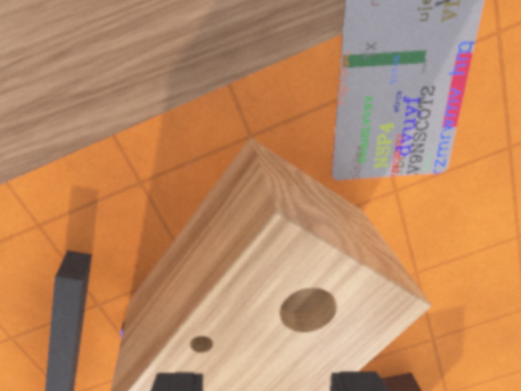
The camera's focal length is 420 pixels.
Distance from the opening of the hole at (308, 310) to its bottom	1cm
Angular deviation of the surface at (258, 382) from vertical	90 degrees
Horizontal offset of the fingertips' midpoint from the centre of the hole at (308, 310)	2cm
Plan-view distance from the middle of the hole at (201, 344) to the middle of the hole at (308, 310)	4cm
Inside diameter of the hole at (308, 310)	2cm
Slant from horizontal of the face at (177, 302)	90 degrees
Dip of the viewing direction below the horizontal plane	62 degrees
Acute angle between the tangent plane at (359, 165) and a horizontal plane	0 degrees
